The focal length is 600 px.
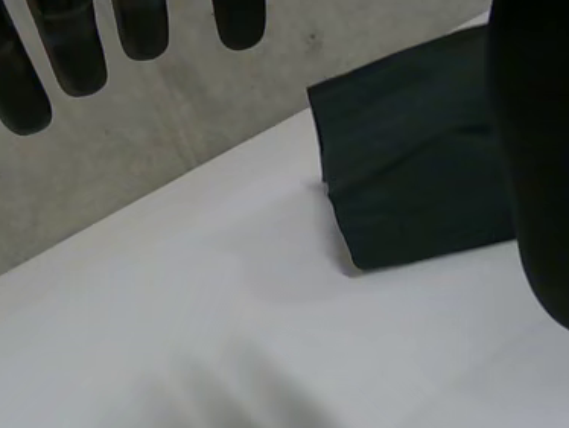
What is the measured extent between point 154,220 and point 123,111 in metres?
0.160

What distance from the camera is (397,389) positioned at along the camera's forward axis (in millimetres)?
253

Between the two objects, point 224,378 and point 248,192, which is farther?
point 248,192

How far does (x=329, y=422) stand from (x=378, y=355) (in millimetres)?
44

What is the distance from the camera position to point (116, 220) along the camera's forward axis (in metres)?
0.662

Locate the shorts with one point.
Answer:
[410,157]

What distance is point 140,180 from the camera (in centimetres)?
70.9

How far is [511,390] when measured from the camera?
234mm

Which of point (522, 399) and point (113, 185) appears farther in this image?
point (113, 185)

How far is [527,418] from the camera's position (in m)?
0.220

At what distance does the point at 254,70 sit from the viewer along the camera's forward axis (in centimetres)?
75.2

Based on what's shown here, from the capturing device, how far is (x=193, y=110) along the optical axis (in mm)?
725

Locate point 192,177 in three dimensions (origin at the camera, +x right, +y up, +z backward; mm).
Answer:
(-108, 42, -697)

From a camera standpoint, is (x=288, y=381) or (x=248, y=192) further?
(x=248, y=192)

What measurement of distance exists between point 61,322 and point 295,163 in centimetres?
25.9

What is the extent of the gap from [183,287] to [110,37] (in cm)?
36.5

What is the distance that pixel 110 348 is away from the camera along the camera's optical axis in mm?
382

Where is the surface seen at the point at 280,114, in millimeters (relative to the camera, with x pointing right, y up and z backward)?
(-6, 125, -776)
